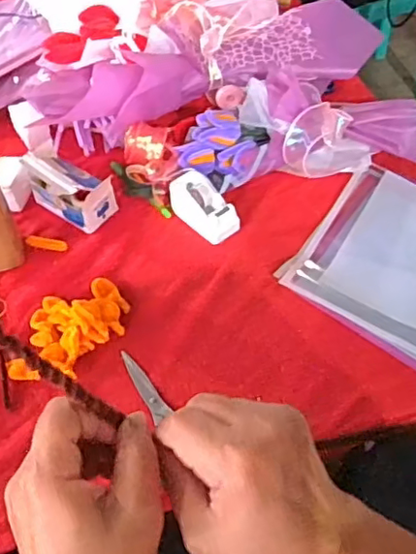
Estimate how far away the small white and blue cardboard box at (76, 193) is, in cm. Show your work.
Endpoints: (27, 174), (118, 209)
Actual size: about 13.2 cm
Apparent size = sqrt((118 - 27)^2 + (209 - 174)^2) = 97 px
Focal length: about 590 px
Distance = focal length * actual size / apparent size = 590 * 13.2 / 97 = 80.3 cm
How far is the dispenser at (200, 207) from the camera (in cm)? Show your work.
Endpoints: (174, 179), (230, 236)
Actual size: about 10.9 cm
Apparent size = sqrt((230 - 174)^2 + (236 - 179)^2) = 80 px
Distance = focal length * actual size / apparent size = 590 * 10.9 / 80 = 80.4 cm
